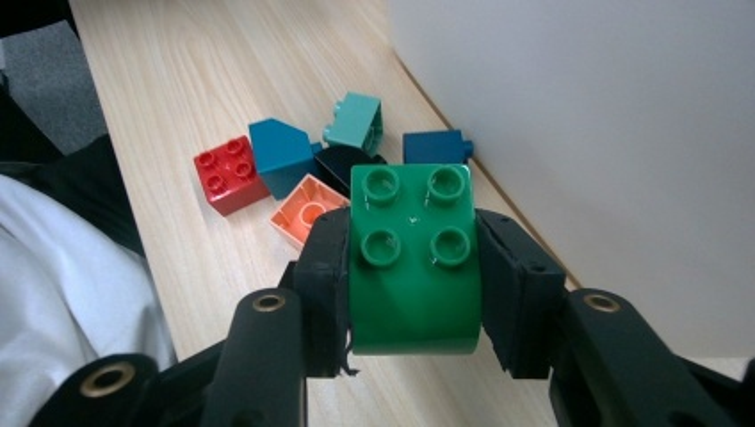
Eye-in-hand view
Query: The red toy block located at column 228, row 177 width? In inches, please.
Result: 1.1 in
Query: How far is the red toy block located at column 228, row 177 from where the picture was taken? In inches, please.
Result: 8.0 in
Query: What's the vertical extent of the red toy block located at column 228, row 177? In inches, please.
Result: 0.9 in
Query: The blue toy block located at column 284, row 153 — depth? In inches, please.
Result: 7.6 in
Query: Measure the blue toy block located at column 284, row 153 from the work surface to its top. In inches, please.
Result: 1.2 in
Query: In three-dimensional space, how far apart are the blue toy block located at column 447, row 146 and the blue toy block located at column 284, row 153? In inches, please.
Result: 3.2 in
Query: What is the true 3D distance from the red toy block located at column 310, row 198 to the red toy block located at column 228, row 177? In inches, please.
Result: 1.8 in
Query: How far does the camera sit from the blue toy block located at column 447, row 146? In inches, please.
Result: 7.4 in
